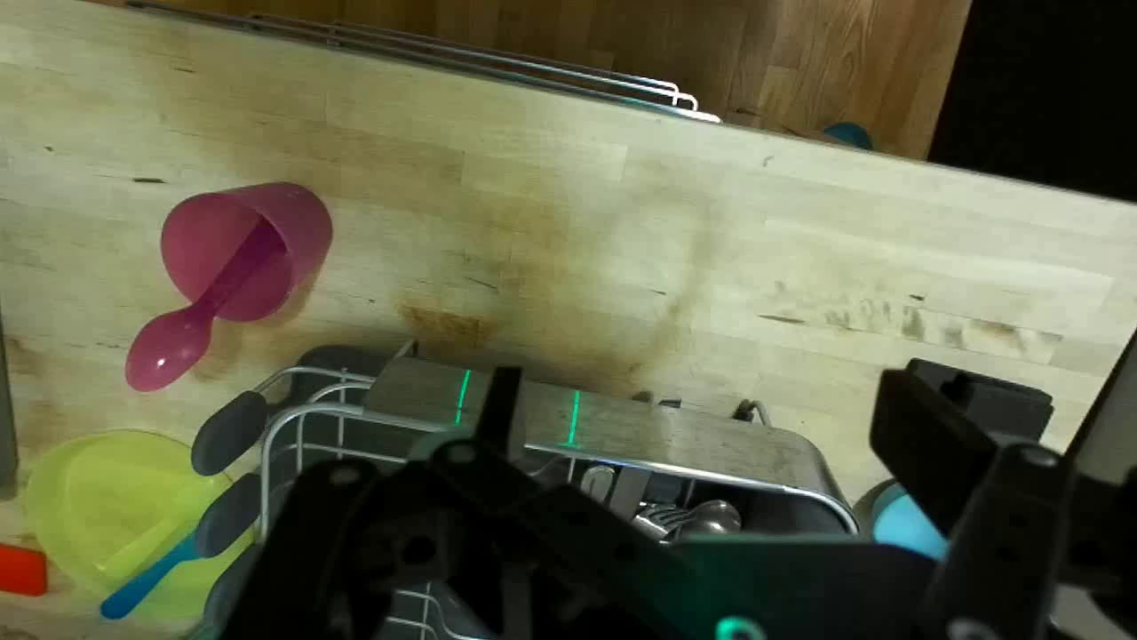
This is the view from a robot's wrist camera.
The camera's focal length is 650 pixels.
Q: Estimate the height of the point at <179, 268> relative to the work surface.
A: It's 0.080 meters up.
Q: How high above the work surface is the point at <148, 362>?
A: Its height is 0.126 meters.
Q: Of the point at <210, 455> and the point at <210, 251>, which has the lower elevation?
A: The point at <210, 251> is lower.
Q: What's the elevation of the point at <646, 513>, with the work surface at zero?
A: Its height is 0.050 meters.
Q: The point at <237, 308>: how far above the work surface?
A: Its height is 0.079 meters.
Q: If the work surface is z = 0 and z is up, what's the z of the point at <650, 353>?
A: It's 0.000 meters up.
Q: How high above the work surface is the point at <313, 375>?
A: Its height is 0.053 meters.
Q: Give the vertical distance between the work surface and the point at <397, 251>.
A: It's 0.000 meters up.
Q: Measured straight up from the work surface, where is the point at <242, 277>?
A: It's 0.062 meters up.
